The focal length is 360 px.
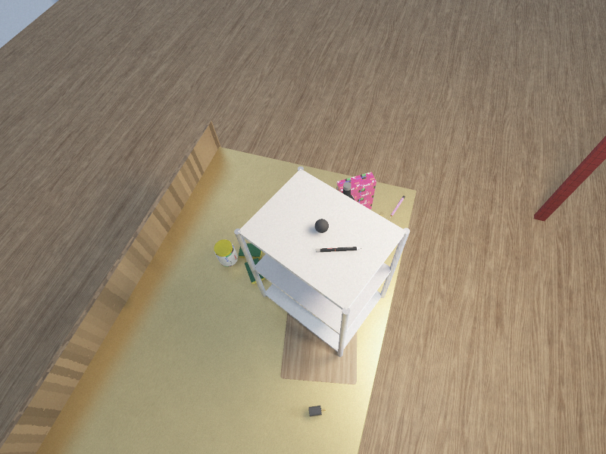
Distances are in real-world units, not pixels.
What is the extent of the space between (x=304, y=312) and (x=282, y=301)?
100 mm

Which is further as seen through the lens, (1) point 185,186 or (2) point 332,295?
(1) point 185,186

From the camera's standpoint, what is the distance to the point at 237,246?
5.284ft

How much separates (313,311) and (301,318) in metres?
0.263

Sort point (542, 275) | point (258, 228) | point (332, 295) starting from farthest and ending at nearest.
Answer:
point (542, 275), point (258, 228), point (332, 295)

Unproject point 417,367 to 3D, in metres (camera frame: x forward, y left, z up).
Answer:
(2.122, -0.674, -0.825)

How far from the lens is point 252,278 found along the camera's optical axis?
4.917 feet

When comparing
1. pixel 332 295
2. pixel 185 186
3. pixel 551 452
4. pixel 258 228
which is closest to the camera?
pixel 332 295

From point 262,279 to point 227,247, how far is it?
0.644ft

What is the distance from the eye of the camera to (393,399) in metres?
2.043

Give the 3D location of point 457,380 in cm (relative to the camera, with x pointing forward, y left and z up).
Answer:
(207.2, -88.4, -88.4)

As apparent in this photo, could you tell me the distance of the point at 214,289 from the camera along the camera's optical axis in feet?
4.957

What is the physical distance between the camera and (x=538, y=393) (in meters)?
2.014

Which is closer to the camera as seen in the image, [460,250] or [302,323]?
[302,323]

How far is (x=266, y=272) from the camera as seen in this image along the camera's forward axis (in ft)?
4.074

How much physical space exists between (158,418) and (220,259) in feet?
1.993

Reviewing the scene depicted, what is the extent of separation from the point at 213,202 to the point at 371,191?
0.750m

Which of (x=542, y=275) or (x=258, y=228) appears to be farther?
(x=542, y=275)

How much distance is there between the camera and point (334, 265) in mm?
966

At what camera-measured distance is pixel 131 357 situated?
1387 millimetres

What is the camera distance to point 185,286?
152.6 cm

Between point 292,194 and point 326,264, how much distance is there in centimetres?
25.7

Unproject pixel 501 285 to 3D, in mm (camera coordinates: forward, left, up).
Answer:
(2346, -1291, -381)
